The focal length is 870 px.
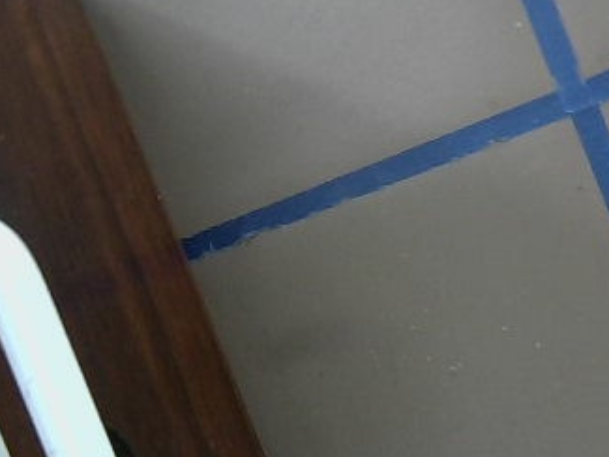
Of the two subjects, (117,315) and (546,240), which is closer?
(117,315)

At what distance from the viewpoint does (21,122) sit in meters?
0.262

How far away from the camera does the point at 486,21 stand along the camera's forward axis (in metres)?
0.303

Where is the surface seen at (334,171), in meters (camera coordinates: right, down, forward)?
(0.011, -0.021, 0.324)

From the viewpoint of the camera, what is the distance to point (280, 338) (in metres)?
0.338

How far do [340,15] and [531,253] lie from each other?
111 millimetres

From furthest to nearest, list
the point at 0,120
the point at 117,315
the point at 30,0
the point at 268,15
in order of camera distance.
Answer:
the point at 268,15, the point at 30,0, the point at 117,315, the point at 0,120

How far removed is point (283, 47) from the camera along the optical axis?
32.4 cm

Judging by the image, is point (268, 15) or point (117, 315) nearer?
point (117, 315)

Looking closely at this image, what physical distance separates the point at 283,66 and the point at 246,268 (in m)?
0.079

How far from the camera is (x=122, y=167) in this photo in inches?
12.34

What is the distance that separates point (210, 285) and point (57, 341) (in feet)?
0.523

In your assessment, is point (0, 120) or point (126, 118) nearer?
point (0, 120)

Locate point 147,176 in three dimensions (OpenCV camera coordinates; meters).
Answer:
(-0.060, -0.020, 0.329)

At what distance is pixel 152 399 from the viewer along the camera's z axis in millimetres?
276

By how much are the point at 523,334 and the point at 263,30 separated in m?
0.148

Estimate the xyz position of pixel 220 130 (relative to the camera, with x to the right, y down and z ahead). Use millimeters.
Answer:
(-33, -38, 335)

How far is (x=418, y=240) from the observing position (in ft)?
1.046

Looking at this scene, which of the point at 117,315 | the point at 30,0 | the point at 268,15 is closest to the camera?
the point at 117,315

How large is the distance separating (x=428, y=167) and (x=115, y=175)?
11.2 cm

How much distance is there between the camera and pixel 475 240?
0.313 meters

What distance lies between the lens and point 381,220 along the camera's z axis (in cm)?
32.2

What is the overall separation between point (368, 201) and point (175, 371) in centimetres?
9.4
